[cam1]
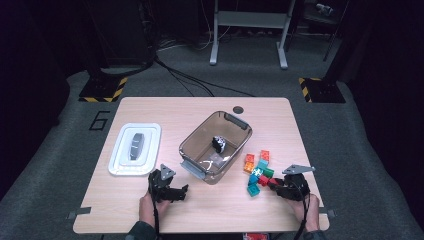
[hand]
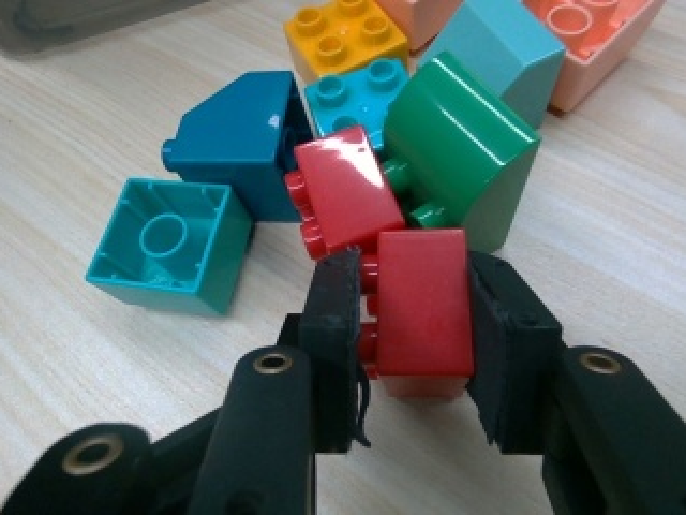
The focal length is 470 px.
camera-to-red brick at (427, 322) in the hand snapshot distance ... 79 millimetres
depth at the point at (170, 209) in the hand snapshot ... 138 millimetres
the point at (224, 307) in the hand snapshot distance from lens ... 132 millimetres
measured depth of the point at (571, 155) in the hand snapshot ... 142 millimetres
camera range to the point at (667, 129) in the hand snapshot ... 141 millimetres
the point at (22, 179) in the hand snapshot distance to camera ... 173 millimetres
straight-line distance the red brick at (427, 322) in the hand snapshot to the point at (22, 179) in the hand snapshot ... 164 millimetres
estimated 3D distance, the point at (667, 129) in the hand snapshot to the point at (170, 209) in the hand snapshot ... 155 millimetres
